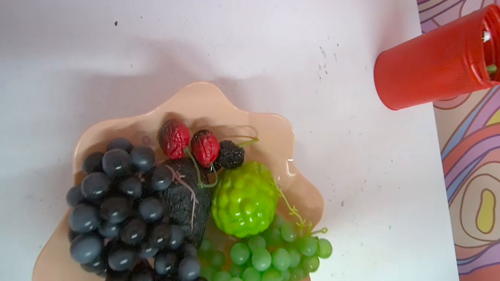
If I'm looking through this camera, how far away is the bumpy lime-green ball? 0.226 meters.
Before the grasp: does the bumpy lime-green ball fit within a 0.03 meters grip aperture? True or false? False.
